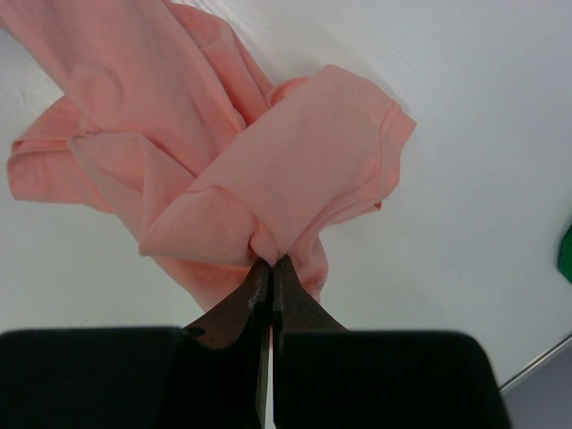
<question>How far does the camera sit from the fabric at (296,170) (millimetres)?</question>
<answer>179</answer>
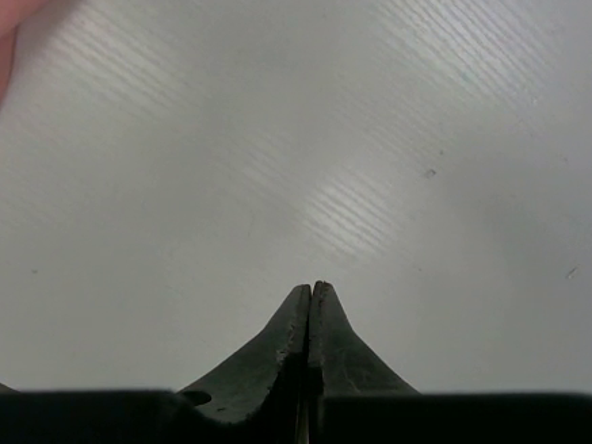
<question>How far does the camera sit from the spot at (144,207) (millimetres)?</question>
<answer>259</answer>
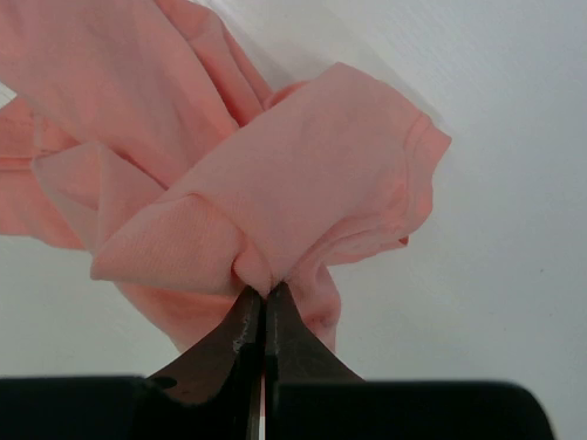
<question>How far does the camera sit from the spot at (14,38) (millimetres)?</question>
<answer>223</answer>
